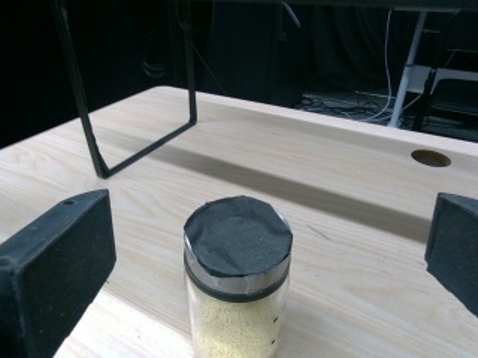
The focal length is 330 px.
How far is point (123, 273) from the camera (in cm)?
27.6
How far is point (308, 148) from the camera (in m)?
0.468
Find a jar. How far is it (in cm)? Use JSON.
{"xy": [238, 234], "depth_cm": 16.0}
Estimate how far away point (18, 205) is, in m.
0.358
